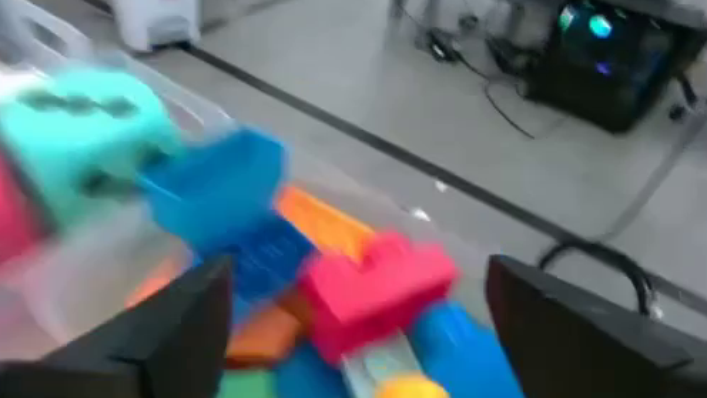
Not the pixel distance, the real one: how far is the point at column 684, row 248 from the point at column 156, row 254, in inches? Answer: About 68.1 in apart.
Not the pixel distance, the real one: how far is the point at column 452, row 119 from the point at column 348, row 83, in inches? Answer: About 17.9 in apart.
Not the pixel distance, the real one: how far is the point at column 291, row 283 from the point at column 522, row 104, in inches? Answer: About 79.1 in apart.
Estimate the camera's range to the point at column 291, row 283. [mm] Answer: Looks like 186 mm.
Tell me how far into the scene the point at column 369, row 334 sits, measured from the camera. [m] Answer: The point at column 369, row 334 sits about 0.175 m away.
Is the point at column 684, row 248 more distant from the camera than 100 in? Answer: no
